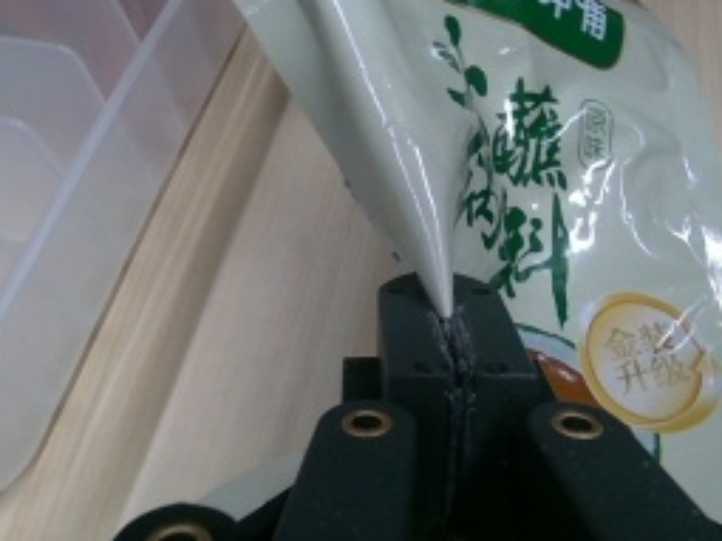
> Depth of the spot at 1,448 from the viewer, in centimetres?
That's 15.0 centimetres.
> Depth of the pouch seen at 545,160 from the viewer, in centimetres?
That's 12.5 centimetres.
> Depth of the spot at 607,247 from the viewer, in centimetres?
That's 12.9 centimetres.
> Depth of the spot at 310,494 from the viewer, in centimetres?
That's 6.0 centimetres.
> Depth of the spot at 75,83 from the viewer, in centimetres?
That's 17.1 centimetres.
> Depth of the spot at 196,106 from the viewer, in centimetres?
That's 22.2 centimetres.
